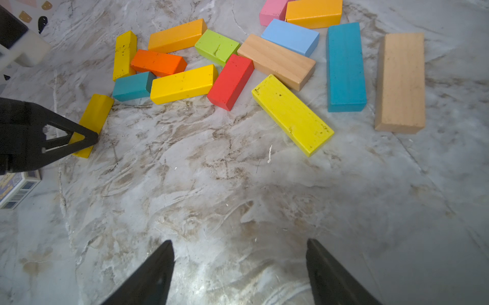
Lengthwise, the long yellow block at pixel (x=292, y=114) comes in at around 8.8 centimetres.
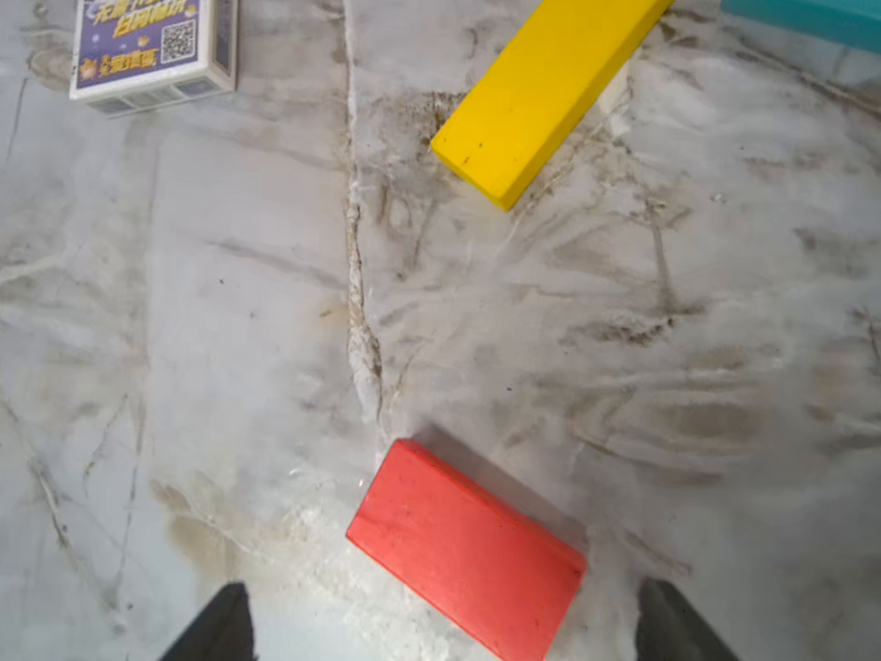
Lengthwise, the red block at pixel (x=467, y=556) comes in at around 5.9 centimetres.
